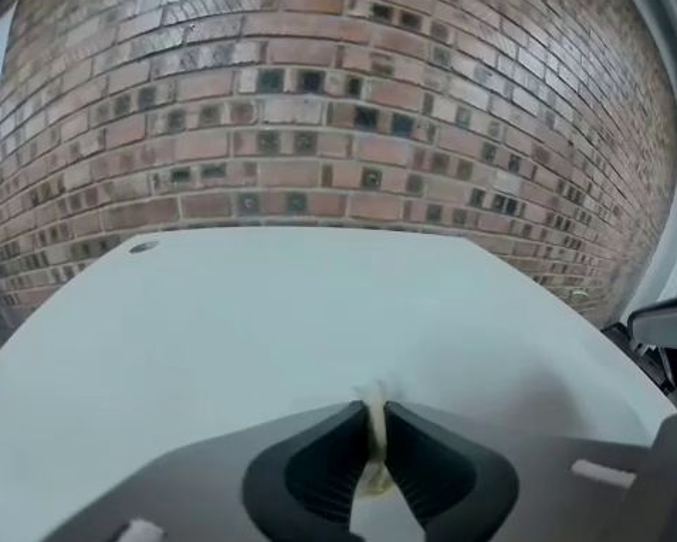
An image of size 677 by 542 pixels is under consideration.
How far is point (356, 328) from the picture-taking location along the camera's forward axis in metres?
0.18

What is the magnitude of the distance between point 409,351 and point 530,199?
67.1 centimetres

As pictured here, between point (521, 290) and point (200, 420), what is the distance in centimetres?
40.3

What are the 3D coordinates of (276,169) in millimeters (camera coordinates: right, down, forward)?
(-126, -201, 410)

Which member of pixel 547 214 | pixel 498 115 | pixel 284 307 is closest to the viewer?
pixel 284 307

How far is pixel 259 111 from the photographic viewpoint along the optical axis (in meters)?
0.36

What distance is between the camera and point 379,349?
0.16 metres

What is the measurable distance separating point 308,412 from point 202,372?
8.0 centimetres

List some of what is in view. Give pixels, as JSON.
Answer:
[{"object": "brick wall", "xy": [345, 92]}]

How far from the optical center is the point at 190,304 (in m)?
0.20

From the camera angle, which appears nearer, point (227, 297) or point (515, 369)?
point (515, 369)

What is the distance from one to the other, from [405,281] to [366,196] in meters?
0.26

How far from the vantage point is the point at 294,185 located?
1.403 feet

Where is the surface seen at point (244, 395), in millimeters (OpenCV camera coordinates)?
(-61, 76, 118)

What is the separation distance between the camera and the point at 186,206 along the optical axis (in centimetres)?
41.2

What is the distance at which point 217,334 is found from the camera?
165 mm

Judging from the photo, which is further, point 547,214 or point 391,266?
point 547,214

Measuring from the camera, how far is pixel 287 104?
1.174ft
